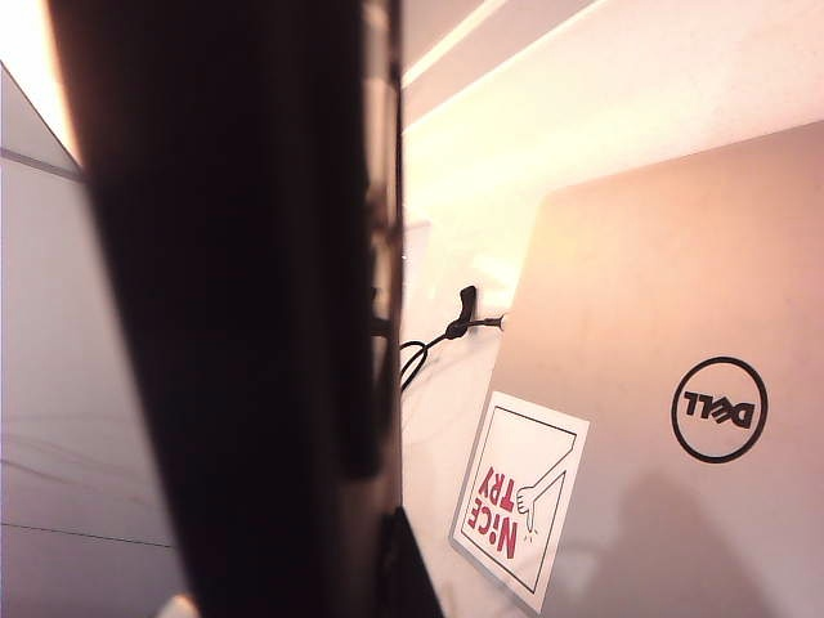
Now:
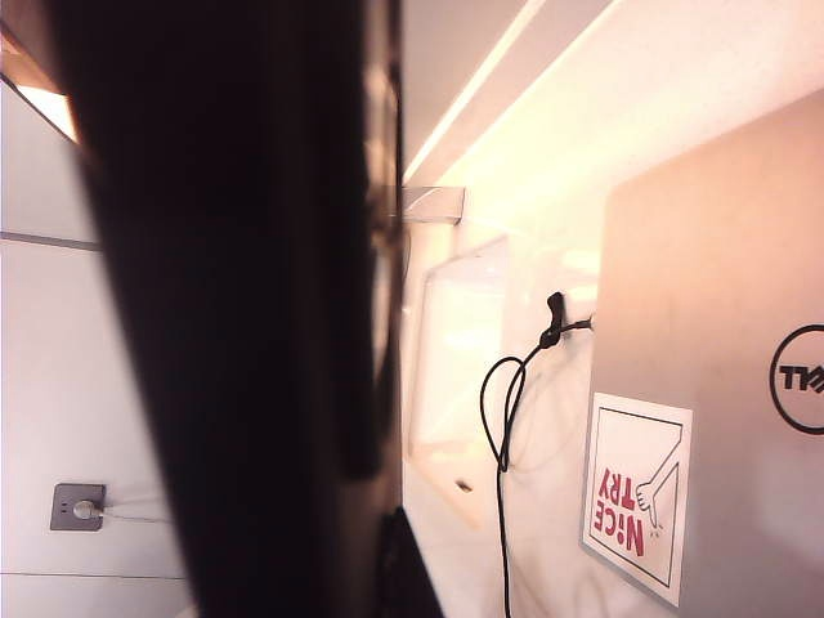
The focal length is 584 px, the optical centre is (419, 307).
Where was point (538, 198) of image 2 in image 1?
[468, 190]
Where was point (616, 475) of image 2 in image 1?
[499, 475]
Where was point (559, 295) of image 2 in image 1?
[473, 289]
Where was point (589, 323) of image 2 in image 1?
[499, 322]
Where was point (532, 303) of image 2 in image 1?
[442, 293]
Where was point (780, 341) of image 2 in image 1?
[690, 368]
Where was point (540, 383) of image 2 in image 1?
[434, 370]
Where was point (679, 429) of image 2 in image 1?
[572, 438]
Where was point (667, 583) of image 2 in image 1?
[532, 589]
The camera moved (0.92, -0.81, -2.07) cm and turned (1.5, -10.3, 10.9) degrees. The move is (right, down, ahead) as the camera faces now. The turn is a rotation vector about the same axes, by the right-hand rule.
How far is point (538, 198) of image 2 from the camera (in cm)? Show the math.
Same point in image 1: (468, 190)
Lens distortion: small
With the camera's turn undone = (468, 190) rotated by (-1.5, 10.3, -10.9) degrees = (553, 185)
Shift in x = 553 − 538 = 15 px
Pixels from centre = 553 − 419 = 134 px
Depth = (focal length × move right − pixels from centre × move ahead) / shift = (584 × 0.92 − 134 × (-2.07)) / 15 = (537.28 − (-277.38)) / 15 = 814.66 / 15 = 54.3 cm
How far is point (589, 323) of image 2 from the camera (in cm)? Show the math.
Same point in image 1: (499, 322)
Lens distortion: small
With the camera's turn undone = (499, 322) rotated by (-1.5, 10.3, -10.9) degrees = (612, 312)
Shift in x = 612 − 589 = 23 px
Pixels from centre = 612 − 419 = 193 px
Depth = (focal length × move right − pixels from centre × move ahead) / shift = (584 × 0.92 − 193 × (-2.07)) / 23 = (537.28 − (-399.51)) / 23 = 936.79 / 23 = 40.7 cm
